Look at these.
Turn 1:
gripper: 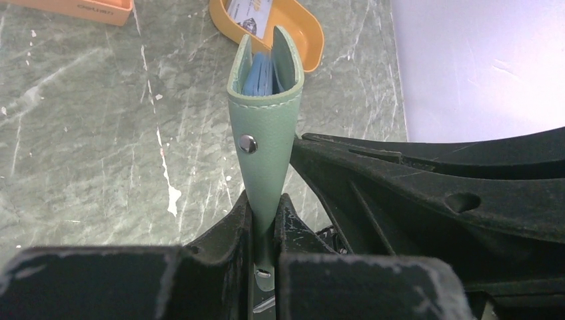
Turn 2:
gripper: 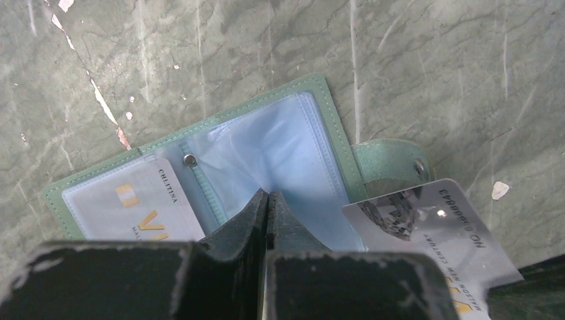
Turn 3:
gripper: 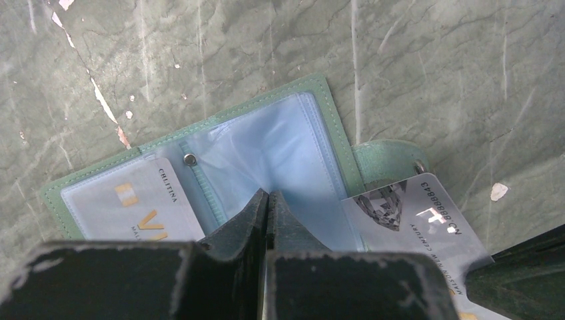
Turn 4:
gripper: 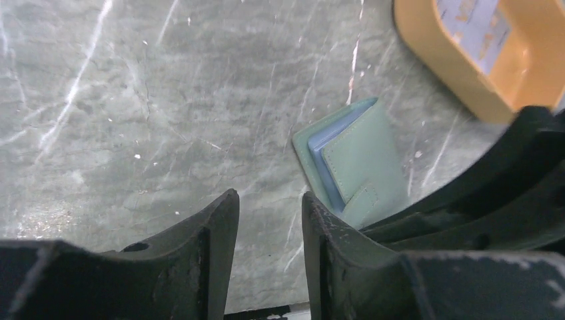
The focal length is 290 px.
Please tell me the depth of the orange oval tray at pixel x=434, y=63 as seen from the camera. 9.1 inches.
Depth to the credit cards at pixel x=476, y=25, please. 9.1 inches.
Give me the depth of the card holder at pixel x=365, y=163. 8.6 inches.
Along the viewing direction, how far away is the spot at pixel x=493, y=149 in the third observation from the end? 6.0 inches.
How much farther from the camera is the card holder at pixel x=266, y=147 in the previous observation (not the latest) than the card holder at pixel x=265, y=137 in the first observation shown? 2.4 inches.
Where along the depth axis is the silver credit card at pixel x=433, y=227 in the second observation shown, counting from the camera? 4.1 inches.
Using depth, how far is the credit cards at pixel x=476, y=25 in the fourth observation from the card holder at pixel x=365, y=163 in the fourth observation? 5.8 inches.
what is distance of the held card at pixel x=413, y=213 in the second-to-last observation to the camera 4.8 inches.
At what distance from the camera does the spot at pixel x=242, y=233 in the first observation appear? 3.5 inches.
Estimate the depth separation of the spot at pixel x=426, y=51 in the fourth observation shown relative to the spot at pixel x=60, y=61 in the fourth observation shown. 2.7 inches.
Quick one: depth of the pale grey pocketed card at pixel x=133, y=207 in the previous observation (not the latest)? 6.2 inches.
